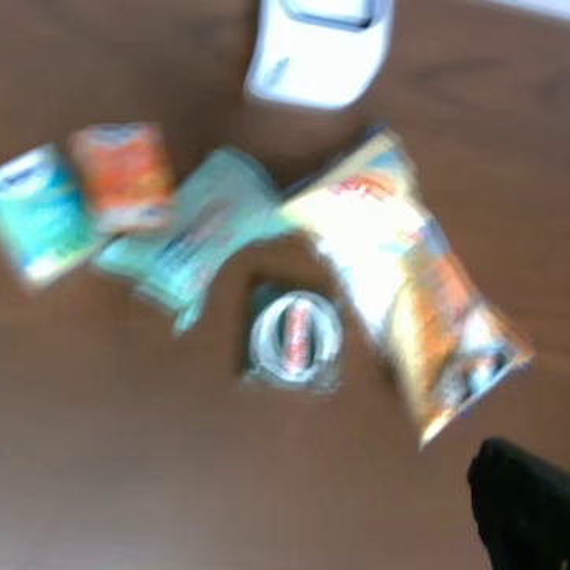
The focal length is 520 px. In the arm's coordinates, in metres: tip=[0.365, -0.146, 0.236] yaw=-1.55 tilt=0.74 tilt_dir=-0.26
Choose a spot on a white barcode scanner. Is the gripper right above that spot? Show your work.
White barcode scanner: at (325, 37)
Spot straight below the gripper: (119, 430)
Offset right in the image ~ 0.120 m
Offset up in the image ~ 0.262 m
Image right, in the arm's axes = (cos(yaw), sin(yaw)) = (cos(-1.55), sin(-1.55)) = (0.021, -1.000)
Image up, in the arm's axes = (-sin(yaw), cos(yaw)) = (1.000, 0.021)
Move = offset right * image right + offset up * image up = 0.120 * (0.021, -1.000) + 0.262 * (1.000, 0.021) = (0.265, -0.114) m
New position = tip + move = (0.365, -0.146) + (0.265, -0.114) = (0.630, -0.260) m
Length of the move = sqrt(0.265**2 + (-0.114)**2) = 0.288 m
Lined up (within 0.02 m)? 0.288 >= 0.02, so no
